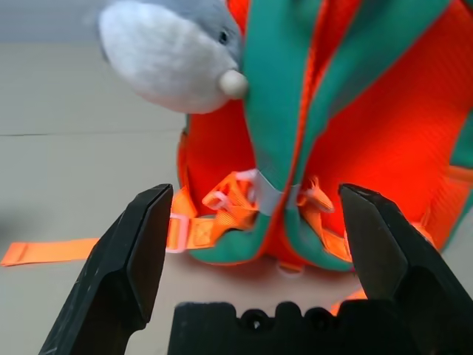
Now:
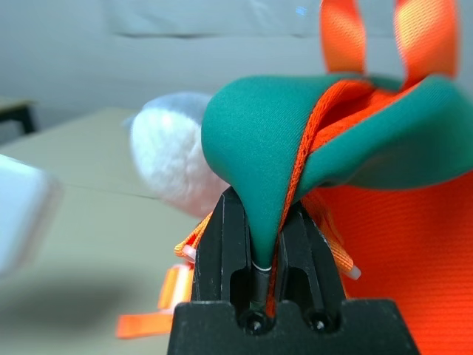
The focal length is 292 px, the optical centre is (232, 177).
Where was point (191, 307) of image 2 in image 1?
on the gripper
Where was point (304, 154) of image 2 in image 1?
moved
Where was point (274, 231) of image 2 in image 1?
moved
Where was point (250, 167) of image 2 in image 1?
moved
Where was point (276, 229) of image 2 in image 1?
moved
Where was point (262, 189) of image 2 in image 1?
moved
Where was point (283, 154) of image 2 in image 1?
moved
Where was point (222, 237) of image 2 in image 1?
on the gripper
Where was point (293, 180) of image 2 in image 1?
moved
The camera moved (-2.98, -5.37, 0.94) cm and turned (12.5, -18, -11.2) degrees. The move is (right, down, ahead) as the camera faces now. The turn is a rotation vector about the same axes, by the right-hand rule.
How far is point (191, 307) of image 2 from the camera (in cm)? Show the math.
In image 1: it moves with the camera, so can't triangulate
Estimated depth ≈ 6.2 cm
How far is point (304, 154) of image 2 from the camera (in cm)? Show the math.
In image 1: it moved, so can't triangulate
Estimated depth ≈ 8.6 cm
